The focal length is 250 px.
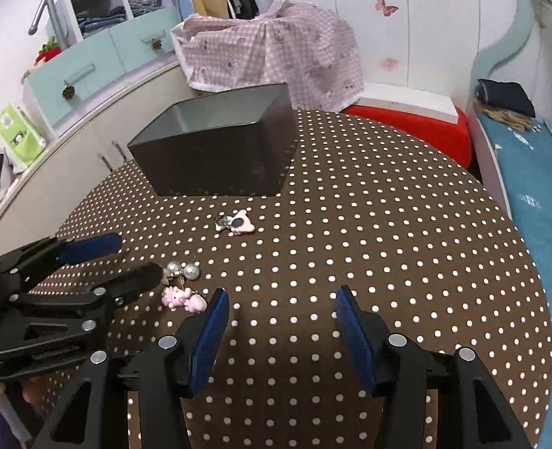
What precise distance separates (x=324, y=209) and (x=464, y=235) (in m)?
0.11

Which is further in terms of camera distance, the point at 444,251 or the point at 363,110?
the point at 363,110

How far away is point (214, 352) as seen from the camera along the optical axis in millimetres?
87

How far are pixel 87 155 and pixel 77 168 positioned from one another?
57 mm

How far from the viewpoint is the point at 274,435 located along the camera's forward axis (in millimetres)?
90

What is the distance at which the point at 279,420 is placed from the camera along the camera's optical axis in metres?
0.10

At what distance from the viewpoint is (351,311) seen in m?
0.09

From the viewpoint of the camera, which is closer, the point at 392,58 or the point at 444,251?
the point at 444,251

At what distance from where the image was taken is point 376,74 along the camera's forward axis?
1.16 m

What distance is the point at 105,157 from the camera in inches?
27.24

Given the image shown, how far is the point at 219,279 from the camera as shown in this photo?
0.16 meters

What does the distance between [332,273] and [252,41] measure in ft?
2.63

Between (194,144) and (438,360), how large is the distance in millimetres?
201

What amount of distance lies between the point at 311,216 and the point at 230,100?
132mm

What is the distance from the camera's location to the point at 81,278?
0.19 metres

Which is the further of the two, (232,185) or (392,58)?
(392,58)

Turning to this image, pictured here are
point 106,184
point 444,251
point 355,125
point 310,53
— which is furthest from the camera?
point 310,53

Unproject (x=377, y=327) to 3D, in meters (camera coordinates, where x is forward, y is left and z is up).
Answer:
(0.082, -0.038, -0.039)

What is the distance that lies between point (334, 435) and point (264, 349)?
6.2 centimetres

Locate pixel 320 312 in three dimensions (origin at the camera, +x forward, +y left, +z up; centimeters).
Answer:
(13.2, -2.6, -5.0)

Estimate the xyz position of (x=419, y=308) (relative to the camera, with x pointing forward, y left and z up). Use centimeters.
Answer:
(11.9, -8.3, -4.7)

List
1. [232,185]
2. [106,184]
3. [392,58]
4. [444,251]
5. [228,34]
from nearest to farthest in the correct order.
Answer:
[444,251], [232,185], [106,184], [228,34], [392,58]

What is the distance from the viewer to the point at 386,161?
0.21 m
